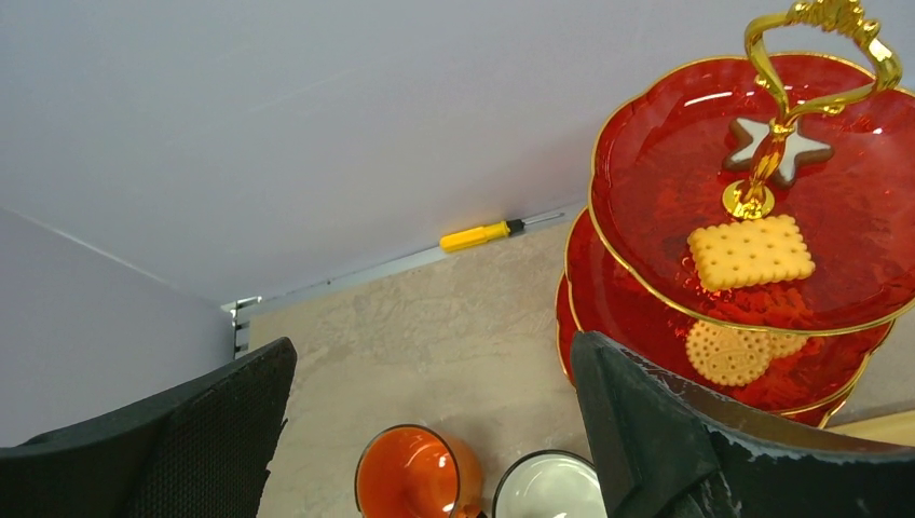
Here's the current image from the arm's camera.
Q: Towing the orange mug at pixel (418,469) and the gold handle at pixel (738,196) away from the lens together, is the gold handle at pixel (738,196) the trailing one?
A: yes
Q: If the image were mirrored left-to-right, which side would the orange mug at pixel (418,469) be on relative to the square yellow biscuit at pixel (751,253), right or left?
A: right
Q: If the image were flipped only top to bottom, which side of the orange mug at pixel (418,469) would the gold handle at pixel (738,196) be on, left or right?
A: right
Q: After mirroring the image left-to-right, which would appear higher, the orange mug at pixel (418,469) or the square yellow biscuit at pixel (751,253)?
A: the square yellow biscuit
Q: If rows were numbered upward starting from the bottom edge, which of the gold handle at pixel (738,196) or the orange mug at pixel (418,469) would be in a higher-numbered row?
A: the gold handle
